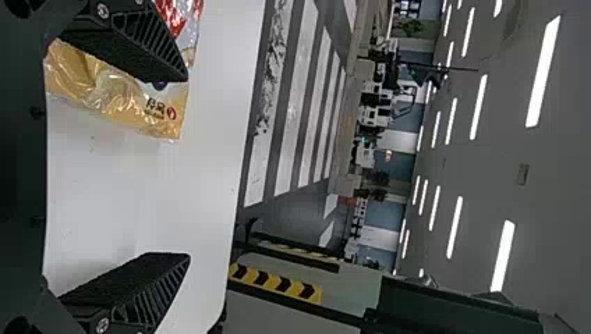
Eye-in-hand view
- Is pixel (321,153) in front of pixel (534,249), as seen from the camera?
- nope
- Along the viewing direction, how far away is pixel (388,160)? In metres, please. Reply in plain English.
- I'd say 13.96 m.
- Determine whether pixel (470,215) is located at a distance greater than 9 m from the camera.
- nope
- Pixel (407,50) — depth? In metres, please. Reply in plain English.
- About 13.53 m from the camera.
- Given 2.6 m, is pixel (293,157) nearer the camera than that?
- nope
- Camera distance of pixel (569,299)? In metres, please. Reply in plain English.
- It's about 2.42 m away.
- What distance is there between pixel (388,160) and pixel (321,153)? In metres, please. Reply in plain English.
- Around 9.36 m, point to point.
